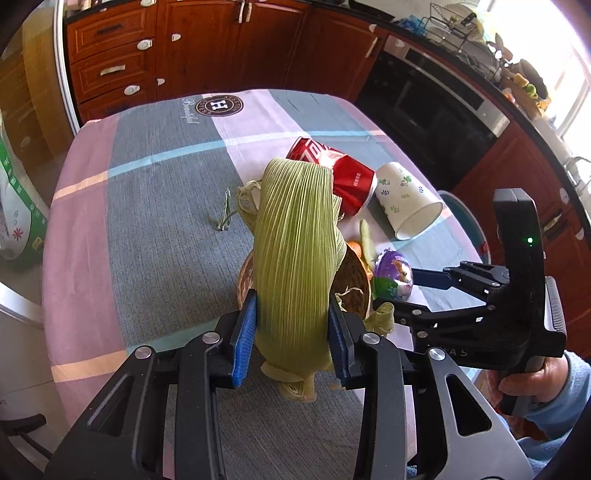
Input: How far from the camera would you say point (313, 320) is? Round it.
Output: 4 in
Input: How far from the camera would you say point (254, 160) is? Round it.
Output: 10 in
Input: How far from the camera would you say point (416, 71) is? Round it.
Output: 23 in
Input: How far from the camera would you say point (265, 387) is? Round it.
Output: 6 in
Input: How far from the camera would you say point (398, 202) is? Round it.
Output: 9 in
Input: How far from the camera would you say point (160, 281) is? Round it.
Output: 7 in
